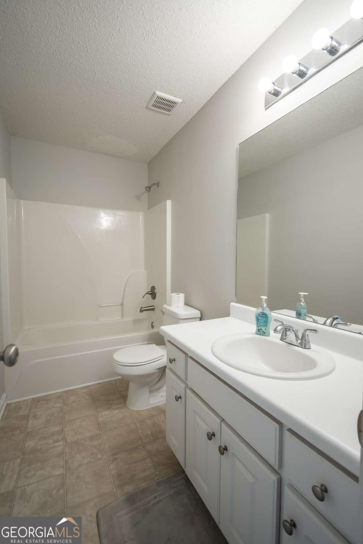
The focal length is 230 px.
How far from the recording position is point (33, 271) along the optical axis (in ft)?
8.20

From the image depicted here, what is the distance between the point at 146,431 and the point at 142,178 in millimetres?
2764

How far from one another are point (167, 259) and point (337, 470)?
206 centimetres

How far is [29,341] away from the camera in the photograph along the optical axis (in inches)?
92.7

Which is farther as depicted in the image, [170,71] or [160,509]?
[170,71]

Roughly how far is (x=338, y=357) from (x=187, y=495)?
1.04 meters

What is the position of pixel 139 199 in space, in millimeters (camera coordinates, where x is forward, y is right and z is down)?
(3057, -556, -965)

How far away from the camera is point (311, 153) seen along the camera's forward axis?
1059mm

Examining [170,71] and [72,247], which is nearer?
[170,71]

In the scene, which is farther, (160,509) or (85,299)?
(85,299)

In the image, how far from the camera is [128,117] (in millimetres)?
2010

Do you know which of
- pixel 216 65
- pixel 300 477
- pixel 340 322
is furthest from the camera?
pixel 216 65

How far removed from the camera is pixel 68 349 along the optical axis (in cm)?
213

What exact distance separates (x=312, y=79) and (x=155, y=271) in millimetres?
2113

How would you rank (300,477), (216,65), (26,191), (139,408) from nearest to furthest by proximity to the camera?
(300,477)
(216,65)
(139,408)
(26,191)

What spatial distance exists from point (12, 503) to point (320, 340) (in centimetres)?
167

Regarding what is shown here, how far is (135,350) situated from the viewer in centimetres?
195

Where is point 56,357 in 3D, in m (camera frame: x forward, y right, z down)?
(2.09, -1.14, 0.78)

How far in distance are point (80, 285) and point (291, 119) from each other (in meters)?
2.56

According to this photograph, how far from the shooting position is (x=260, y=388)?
2.21 feet

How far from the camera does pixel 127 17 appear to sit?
1172 mm

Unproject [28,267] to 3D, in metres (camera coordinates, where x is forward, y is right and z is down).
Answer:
(2.47, -1.66, -0.05)

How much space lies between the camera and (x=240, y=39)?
4.20 feet
